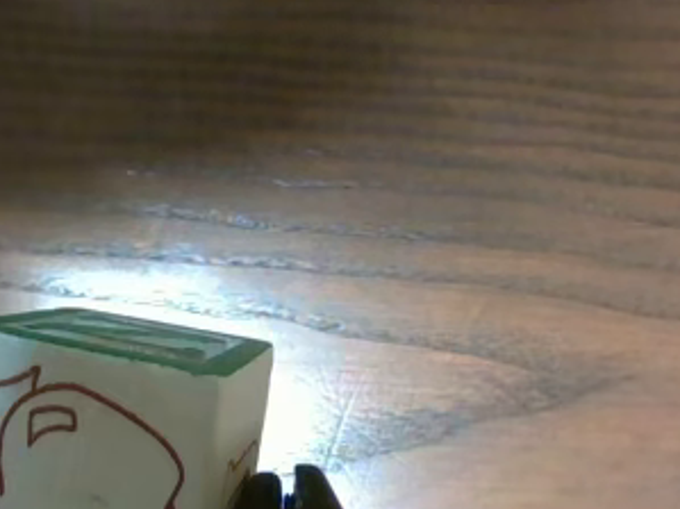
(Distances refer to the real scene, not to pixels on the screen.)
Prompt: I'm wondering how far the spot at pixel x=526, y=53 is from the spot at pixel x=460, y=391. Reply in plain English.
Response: Somewhere around 7.0 cm.

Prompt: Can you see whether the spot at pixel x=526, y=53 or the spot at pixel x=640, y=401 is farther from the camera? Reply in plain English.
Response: The spot at pixel x=640, y=401 is deeper.

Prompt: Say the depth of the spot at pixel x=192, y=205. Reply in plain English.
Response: I'd say 14.4 cm.

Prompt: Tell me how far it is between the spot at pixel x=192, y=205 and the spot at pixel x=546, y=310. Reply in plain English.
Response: ~7.6 cm

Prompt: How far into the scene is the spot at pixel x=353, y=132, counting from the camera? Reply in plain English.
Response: The camera is 14.4 cm from the spot at pixel x=353, y=132.

